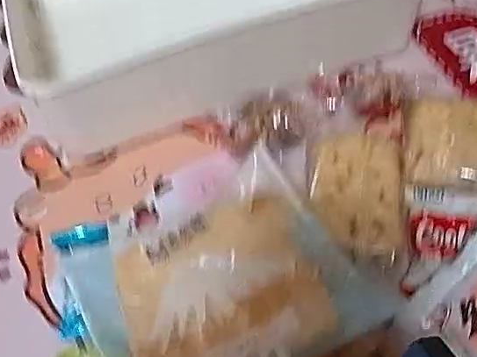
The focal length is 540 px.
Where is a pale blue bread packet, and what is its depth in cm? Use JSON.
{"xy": [206, 302], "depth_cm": 26.7}
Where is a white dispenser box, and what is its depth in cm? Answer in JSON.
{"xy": [157, 5], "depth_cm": 48.4}
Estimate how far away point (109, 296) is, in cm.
29.7
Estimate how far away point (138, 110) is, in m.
0.36
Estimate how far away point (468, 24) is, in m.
0.42
